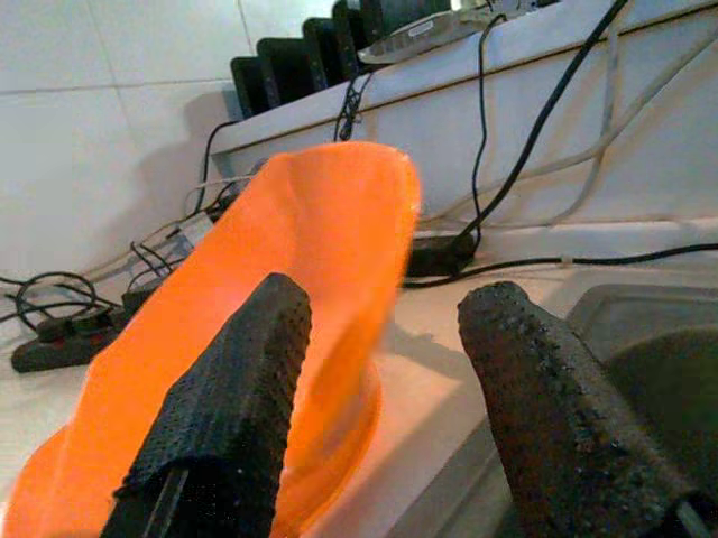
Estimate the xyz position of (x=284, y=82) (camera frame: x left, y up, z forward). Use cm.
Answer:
(11.3, 28.3, 69.2)

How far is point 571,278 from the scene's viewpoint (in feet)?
1.335

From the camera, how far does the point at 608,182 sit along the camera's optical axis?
1.306ft

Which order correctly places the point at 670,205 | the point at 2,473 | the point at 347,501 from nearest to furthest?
the point at 347,501 → the point at 2,473 → the point at 670,205

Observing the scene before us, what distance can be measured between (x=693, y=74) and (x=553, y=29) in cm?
11.1

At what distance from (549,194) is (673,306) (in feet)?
0.516

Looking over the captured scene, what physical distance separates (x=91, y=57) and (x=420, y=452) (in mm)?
730

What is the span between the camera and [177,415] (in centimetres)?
6.3

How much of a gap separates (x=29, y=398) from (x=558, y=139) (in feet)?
1.884

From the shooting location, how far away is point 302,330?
9.5 cm

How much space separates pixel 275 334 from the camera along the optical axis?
78 millimetres

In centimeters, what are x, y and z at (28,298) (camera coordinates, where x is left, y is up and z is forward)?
(45.2, -4.6, 61.4)

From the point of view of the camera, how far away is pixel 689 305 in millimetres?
320

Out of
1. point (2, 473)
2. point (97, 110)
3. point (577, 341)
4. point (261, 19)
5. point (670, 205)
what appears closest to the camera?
point (577, 341)

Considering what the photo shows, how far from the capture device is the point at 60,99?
0.641 metres

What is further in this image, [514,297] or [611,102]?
[611,102]

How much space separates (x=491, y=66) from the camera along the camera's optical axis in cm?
42.0

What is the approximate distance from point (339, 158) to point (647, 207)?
315 mm

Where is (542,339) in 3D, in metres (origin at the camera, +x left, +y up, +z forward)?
(-0.031, -0.012, 0.074)

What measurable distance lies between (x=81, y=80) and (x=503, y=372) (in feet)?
2.553

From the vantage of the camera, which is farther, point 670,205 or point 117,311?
point 117,311

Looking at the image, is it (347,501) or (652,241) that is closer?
(347,501)

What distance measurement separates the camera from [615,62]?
0.354 meters
